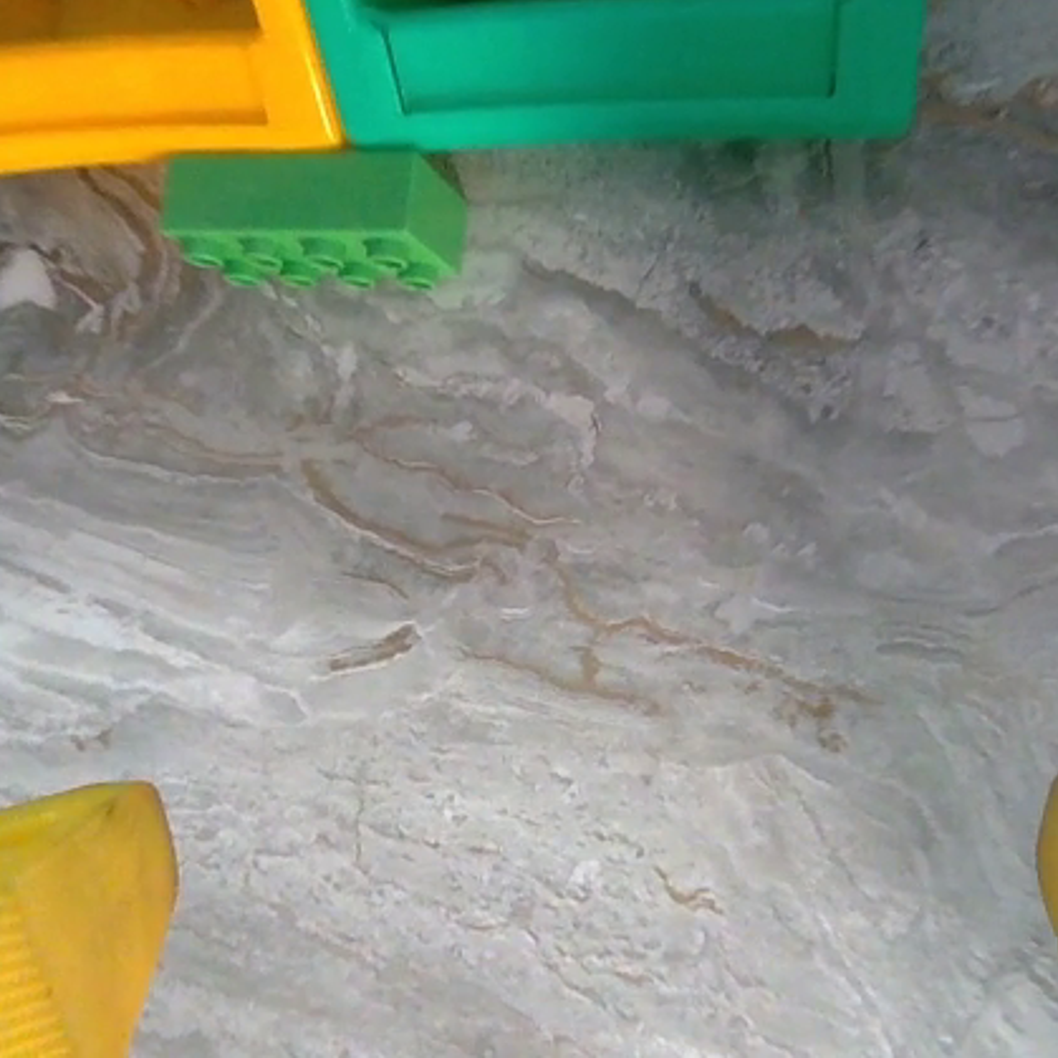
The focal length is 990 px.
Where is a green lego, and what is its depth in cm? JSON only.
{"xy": [286, 218], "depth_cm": 22.0}
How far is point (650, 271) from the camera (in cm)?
23.1
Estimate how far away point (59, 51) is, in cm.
22.1
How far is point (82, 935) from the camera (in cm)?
7.9
